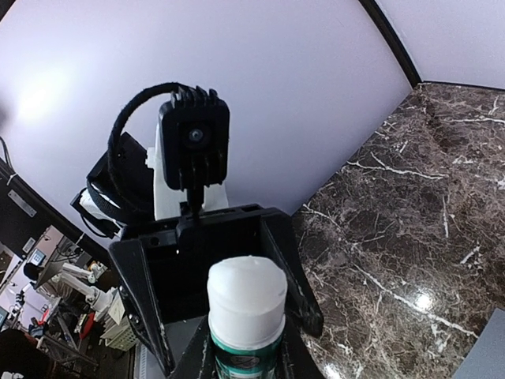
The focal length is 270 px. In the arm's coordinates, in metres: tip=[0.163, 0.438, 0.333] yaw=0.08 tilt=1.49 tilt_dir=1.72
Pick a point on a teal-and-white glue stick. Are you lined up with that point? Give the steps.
Teal-and-white glue stick: pixel (246, 286)
Where the gripper would land if lowered straight down: below the picture
Gap right in the picture ~ 0.026 m
Gap up in the picture ~ -0.011 m, ignoring height (the point only appears above the landing spot because of the viewpoint)
Picture right, in the arm's axes = (cos(yaw), sin(yaw)) = (cos(0.08), sin(0.08)) = (0.997, 0.080)
Picture up, in the arm's axes = (-sin(yaw), cos(yaw)) = (-0.080, 0.997)
Move = gap right * picture right + gap up * picture up = 0.026 * (0.997, 0.080) + (-0.011) * (-0.080, 0.997) = (0.027, -0.009) m
Goal = tip + move = (0.163, 0.438) + (0.027, -0.009) = (0.190, 0.429) m
Length of the move = sqrt(0.027**2 + (-0.009)**2) = 0.028 m
Lined up (within 0.02 m)? 0.028 >= 0.02, so no
